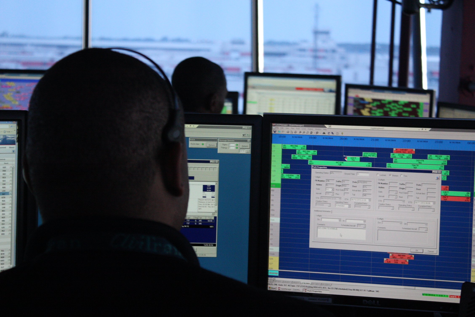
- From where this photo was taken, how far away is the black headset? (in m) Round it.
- 1.0 m.
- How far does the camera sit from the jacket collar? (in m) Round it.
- 0.9 m.
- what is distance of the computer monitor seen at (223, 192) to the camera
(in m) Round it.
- 1.4 m.
